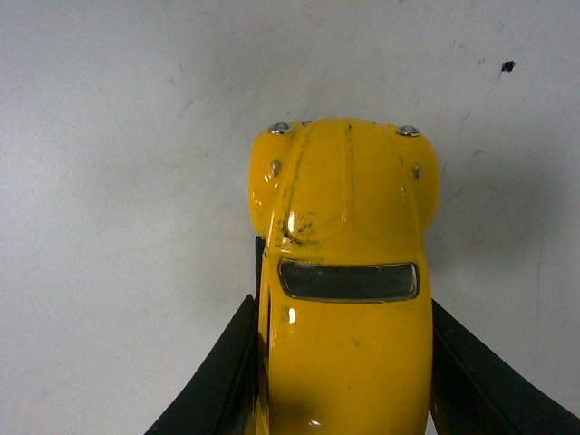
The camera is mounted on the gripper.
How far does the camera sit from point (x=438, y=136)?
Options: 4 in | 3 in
4 in
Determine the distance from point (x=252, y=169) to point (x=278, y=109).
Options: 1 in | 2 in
1 in
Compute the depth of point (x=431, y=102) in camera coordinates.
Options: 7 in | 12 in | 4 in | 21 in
4 in
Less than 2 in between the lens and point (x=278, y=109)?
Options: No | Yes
No
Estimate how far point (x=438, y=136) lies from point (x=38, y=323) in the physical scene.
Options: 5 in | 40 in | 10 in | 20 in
5 in
